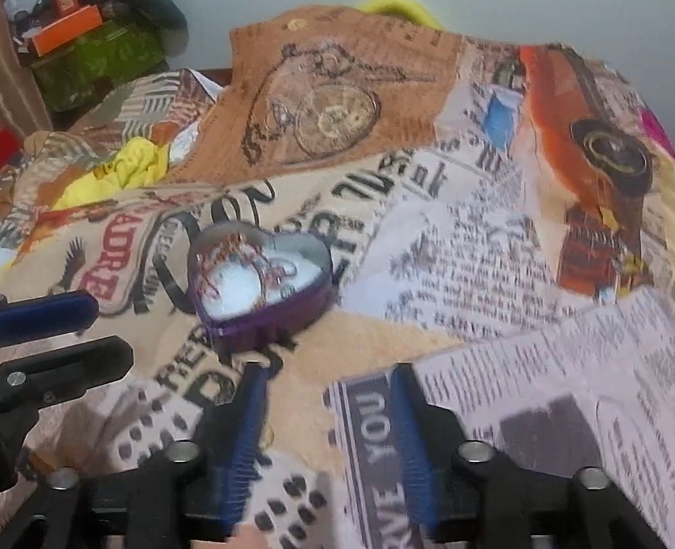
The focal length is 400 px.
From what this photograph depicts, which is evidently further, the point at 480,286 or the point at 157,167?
the point at 157,167

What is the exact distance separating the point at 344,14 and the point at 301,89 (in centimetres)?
24.1

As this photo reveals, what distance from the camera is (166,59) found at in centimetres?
157.0

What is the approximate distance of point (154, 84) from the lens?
3.174 feet

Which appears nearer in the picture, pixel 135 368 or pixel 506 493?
pixel 506 493

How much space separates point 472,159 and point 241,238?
0.850 feet

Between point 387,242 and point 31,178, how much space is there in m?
0.884

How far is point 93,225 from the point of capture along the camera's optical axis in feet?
1.147

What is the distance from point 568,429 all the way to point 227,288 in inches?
9.14

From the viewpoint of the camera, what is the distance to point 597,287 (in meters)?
0.264

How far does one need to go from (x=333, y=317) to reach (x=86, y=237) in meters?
0.261

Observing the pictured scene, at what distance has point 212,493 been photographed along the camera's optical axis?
0.226 feet

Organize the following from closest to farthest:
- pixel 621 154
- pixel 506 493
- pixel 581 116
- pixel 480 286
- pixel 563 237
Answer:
1. pixel 506 493
2. pixel 480 286
3. pixel 563 237
4. pixel 621 154
5. pixel 581 116

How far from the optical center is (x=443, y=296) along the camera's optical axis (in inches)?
10.86

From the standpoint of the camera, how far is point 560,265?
279 mm

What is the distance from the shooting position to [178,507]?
0.206 feet

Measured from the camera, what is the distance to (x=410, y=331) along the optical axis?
25.6 centimetres

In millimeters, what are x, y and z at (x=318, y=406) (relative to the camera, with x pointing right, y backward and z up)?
(-11, -225, -76)

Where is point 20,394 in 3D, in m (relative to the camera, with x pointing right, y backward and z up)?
(-0.099, -0.093, -0.038)

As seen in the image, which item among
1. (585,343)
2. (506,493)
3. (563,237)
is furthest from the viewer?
(563,237)

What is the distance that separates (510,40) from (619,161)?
3.001 ft

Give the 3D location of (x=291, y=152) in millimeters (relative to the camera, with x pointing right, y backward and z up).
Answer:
(-65, -550, 172)

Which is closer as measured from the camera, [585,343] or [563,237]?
[585,343]
